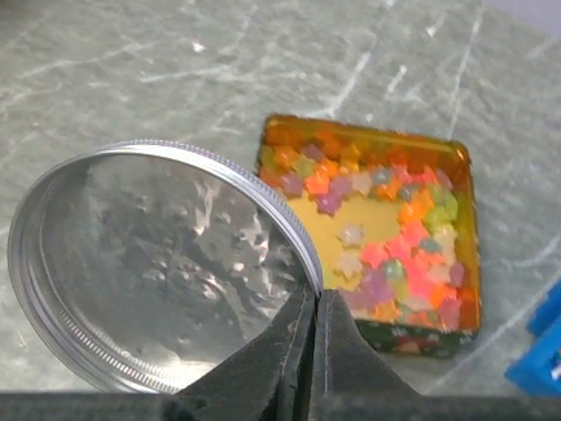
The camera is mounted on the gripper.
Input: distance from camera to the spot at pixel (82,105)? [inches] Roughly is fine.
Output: Estimated at 20 inches.
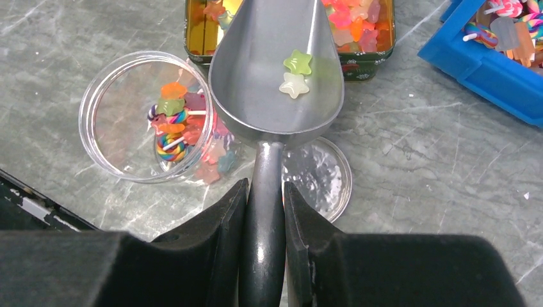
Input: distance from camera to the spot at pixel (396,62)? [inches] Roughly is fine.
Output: Estimated at 11 inches.
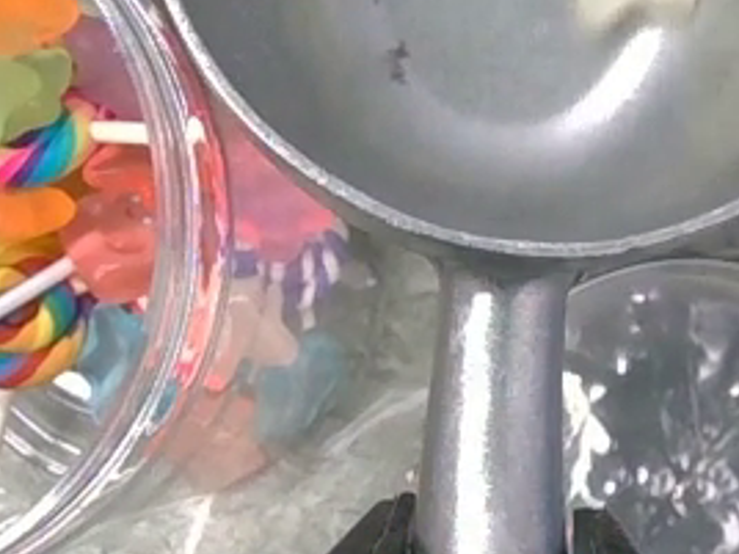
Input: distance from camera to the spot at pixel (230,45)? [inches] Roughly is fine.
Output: Estimated at 5 inches.
